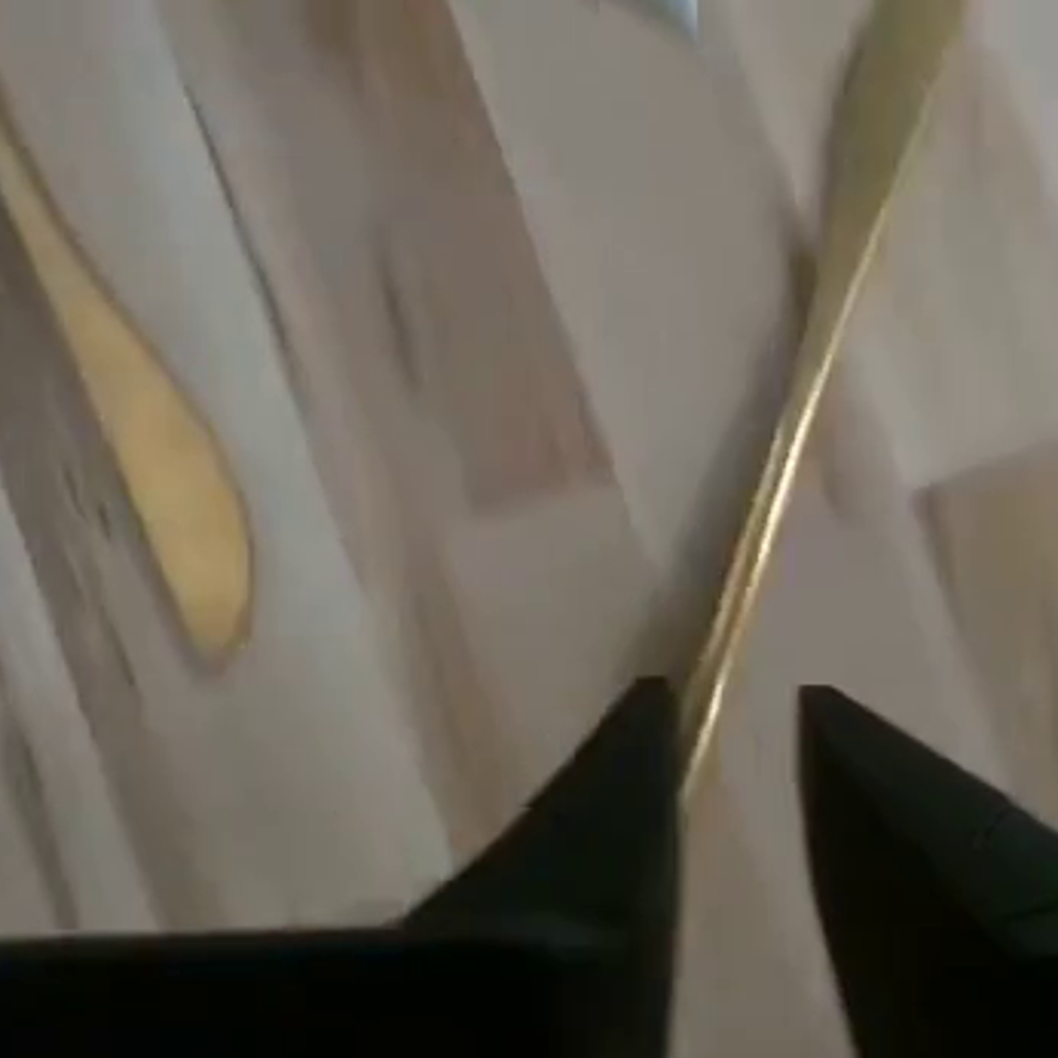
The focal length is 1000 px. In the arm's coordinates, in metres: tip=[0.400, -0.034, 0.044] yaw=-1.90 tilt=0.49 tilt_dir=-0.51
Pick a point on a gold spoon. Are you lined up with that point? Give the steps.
Gold spoon: pixel (129, 399)
Spot straight below the gripper: (700, 702)
Error right in the picture ≈ -0.090 m
Error up in the picture ≈ 0.046 m
Picture right, in the arm's axes = (cos(yaw), sin(yaw)) = (cos(-1.90), sin(-1.90)) = (-0.323, -0.946)
Picture up, in the arm's axes = (-sin(yaw), cos(yaw)) = (0.946, -0.323)
Move = error right × picture right + error up × picture up = -0.090 × (-0.323, -0.946) + 0.046 × (0.946, -0.323) = (0.073, 0.070) m
New position = tip + move = (0.400, -0.034) + (0.073, 0.070) = (0.473, 0.036) m
Length of the move = √(0.073² + 0.070²) = 0.101 m
Lined up (within 0.02 m)? 0.101 ≥ 0.02, so no
